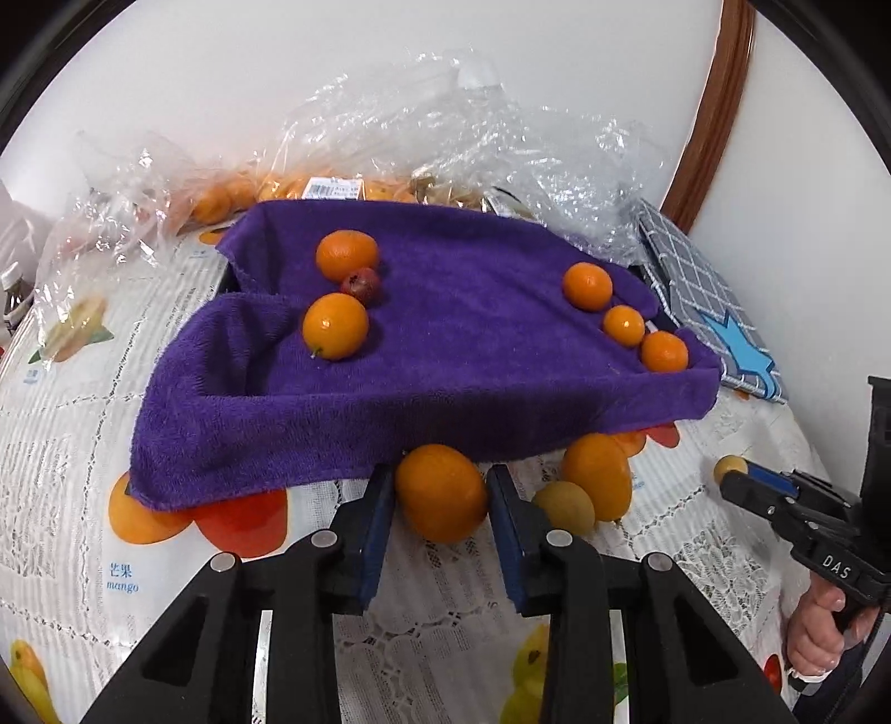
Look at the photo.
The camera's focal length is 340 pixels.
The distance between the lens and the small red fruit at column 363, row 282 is 18.8 centimeters.
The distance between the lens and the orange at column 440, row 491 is 10.9 centimeters.
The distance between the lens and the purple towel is 19.4 centimeters.
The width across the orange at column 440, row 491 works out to 3.0 centimeters.
